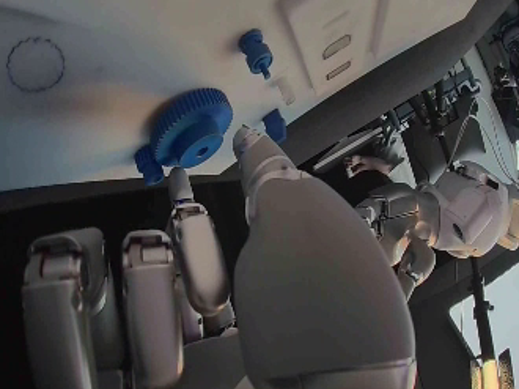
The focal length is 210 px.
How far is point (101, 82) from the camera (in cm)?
7.9
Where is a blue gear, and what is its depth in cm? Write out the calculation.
Pixel: (194, 125)
Endpoints: (157, 162), (224, 95)
Size in pixels = √((224 − 157)² + (162 − 95)²) = 95 px
True size ≈ 5.9 cm
Distance from the camera = focal length × true size / size in pixels = 210 × 5.9 / 95 = 13.0 cm
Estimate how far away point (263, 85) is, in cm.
15.3
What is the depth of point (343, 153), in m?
1.516
